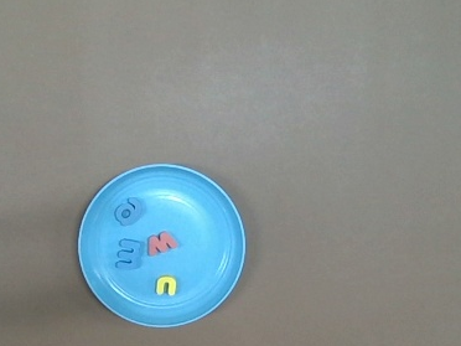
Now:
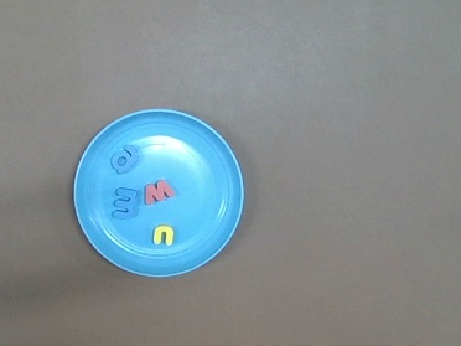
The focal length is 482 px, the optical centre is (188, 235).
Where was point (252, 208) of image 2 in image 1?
[253, 259]
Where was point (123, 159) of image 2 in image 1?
[127, 211]
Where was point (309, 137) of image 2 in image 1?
[309, 189]
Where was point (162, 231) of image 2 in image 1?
[165, 281]
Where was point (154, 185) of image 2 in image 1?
[157, 236]
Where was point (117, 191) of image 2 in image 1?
[120, 242]
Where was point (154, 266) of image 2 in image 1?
[156, 316]
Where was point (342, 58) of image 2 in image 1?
[341, 114]
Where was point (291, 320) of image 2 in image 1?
out of view
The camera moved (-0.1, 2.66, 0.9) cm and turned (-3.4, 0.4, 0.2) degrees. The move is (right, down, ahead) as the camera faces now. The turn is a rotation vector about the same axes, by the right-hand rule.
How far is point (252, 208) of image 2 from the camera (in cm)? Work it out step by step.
Same point in image 1: (253, 259)
Lens distortion: small
Corrected for the turn = (253, 259) rotated by (3.4, -0.4, -0.2) degrees = (250, 230)
Disparity in y = 230 - 208 = 22 px
Pixels from centre = 230 - 235 = -5 px
Depth = (focal length · move down - pixels from centre · move ahead) / disparity = (482 · 2.66 - (-5) · 0.9) / 22 = (1282.12 - (-4.5)) / 22 = 1286.62 / 22 = 58.5 cm
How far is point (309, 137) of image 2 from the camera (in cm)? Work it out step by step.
Same point in image 1: (309, 189)
Lens distortion: small
Corrected for the turn = (309, 189) rotated by (3.4, -0.4, -0.2) degrees = (306, 160)
Disparity in y = 160 - 137 = 23 px
Pixels from centre = 160 - 235 = -75 px
Depth = (focal length · move down - pixels from centre · move ahead) / disparity = (482 · 2.66 - (-75) · 0.9) / 23 = (1282.12 - (-67.5)) / 23 = 1349.62 / 23 = 58.7 cm
